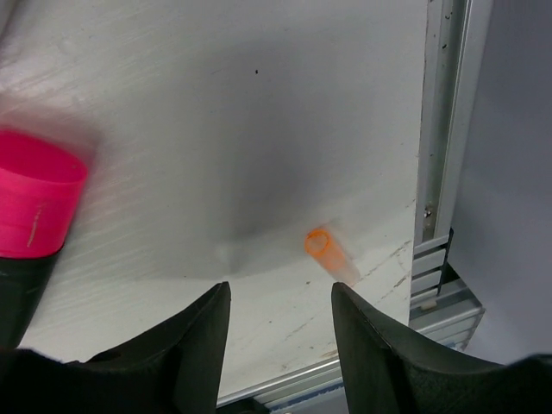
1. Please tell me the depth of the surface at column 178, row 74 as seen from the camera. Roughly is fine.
Somewhere near 89 millimeters.
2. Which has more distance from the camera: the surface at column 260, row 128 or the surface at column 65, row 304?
The surface at column 65, row 304, by depth.
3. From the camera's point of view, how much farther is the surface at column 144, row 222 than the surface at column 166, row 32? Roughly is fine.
42 millimeters.
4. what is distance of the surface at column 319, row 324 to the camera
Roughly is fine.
I'd estimate 226 millimeters.
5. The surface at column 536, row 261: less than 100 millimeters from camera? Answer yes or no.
no
